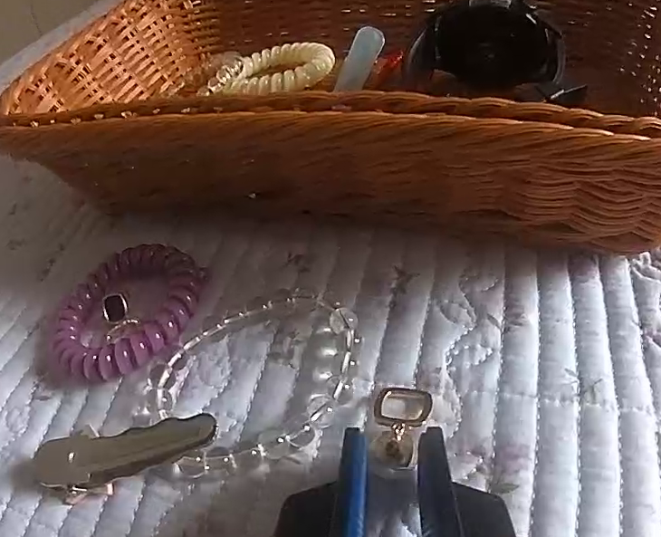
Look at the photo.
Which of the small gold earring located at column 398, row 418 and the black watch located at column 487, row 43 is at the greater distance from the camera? the black watch
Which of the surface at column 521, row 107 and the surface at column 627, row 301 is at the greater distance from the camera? the surface at column 627, row 301
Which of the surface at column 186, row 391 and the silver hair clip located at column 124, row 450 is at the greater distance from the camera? the surface at column 186, row 391
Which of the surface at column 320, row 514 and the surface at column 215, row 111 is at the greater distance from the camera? the surface at column 215, row 111
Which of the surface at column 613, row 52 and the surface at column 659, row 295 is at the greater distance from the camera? the surface at column 613, row 52
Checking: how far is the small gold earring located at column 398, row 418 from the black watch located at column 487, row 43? roughly 14.7 cm
